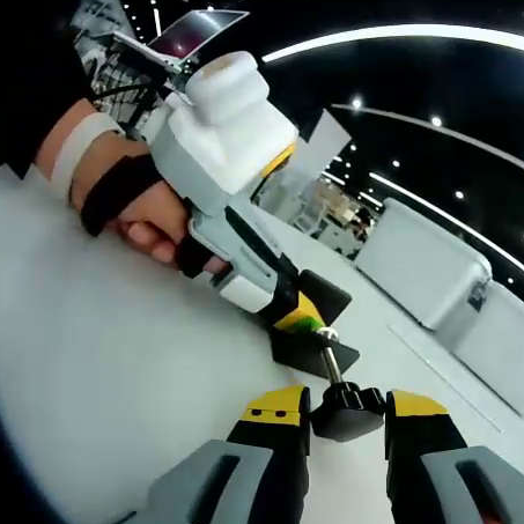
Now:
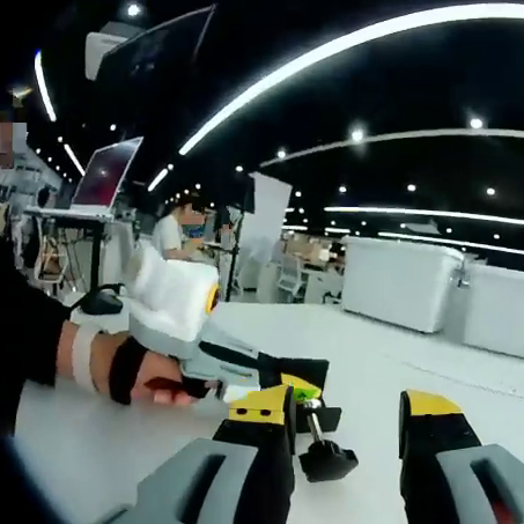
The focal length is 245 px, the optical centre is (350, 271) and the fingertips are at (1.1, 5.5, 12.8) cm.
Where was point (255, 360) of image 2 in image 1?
[277, 259]
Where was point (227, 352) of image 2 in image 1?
[251, 234]
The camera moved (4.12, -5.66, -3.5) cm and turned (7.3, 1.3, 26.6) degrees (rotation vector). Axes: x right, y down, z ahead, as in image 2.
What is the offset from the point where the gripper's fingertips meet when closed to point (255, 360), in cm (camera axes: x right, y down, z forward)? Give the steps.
Match in image 1: (277, 259)
Lens distortion: too large to triangulate
Estimated depth ≈ 21.4 cm
Right of the camera ≈ -9.3 cm
Down from the camera ≈ 8.7 cm
From the fingertips = (right, down, depth) − fingertips = (-9.3, 8.7, 21.4) − (1.1, 5.5, 12.8) = (-10.4, 3.2, 8.6) cm
Would the fingertips close on that exact spot? no
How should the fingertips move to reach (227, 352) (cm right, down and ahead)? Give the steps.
Match in image 1: (251, 234)
Lens distortion: too large to triangulate
Estimated depth ≈ 20.3 cm
Right of the camera ≈ -11.8 cm
Down from the camera ≈ 7.7 cm
From the fingertips = (right, down, depth) − fingertips = (-11.8, 7.7, 20.3) − (1.1, 5.5, 12.8) = (-12.9, 2.2, 7.5) cm
Would the fingertips close on that exact spot? no
